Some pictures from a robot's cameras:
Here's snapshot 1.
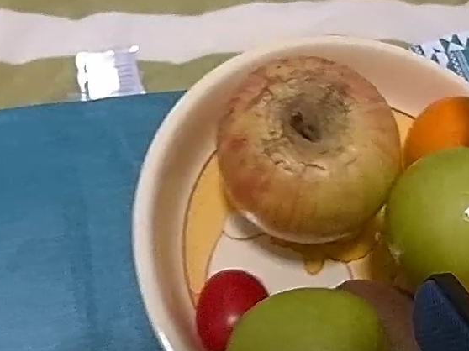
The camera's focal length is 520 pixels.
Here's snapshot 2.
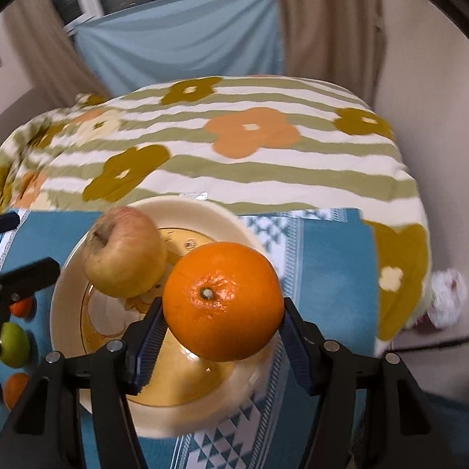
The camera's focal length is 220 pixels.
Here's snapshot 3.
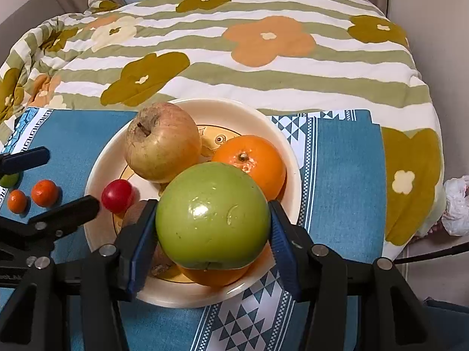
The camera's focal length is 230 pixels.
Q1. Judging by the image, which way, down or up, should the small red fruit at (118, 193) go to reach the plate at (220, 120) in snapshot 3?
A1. up

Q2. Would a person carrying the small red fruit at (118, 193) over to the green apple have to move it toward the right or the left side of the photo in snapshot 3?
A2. right

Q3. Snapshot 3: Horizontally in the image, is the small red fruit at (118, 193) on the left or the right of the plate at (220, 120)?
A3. left

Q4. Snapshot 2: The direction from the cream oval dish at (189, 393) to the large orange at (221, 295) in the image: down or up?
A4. up

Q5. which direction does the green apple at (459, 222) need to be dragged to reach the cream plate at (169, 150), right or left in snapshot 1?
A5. left

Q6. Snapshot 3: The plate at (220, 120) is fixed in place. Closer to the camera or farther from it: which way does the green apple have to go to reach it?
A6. farther

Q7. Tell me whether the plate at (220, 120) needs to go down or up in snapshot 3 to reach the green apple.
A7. down

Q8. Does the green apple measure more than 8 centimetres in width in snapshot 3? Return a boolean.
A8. False

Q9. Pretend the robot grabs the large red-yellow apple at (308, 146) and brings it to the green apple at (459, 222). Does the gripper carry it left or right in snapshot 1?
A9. right

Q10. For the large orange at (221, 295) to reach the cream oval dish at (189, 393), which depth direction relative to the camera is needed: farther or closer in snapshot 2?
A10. farther

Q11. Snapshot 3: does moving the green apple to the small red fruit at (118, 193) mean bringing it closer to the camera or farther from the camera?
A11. farther

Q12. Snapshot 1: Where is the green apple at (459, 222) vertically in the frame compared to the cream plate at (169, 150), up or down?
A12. down

